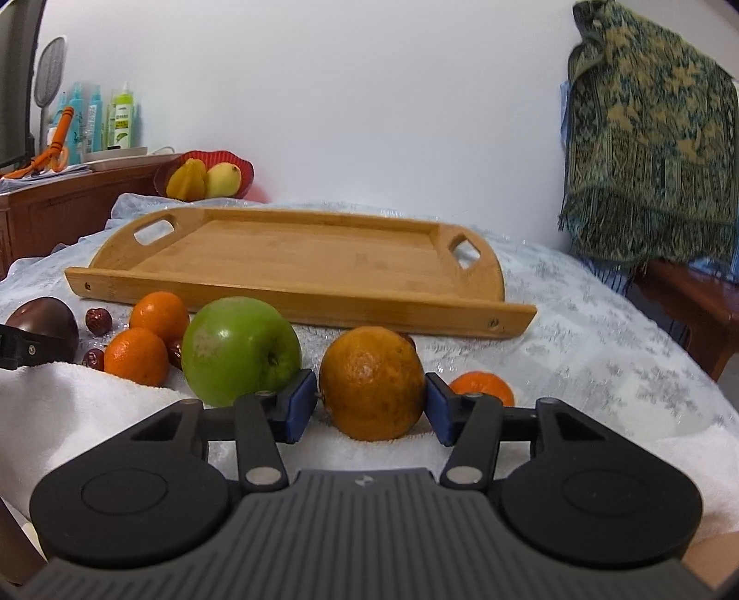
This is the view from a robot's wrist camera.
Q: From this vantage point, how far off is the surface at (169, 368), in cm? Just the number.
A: 17.1
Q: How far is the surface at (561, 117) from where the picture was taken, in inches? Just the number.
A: 24.5
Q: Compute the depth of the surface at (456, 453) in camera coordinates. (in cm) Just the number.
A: 6.6
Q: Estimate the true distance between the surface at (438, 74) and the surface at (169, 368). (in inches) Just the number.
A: 29.6
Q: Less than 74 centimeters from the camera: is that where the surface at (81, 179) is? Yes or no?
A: Yes.
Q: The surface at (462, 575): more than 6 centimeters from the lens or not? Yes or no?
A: No.
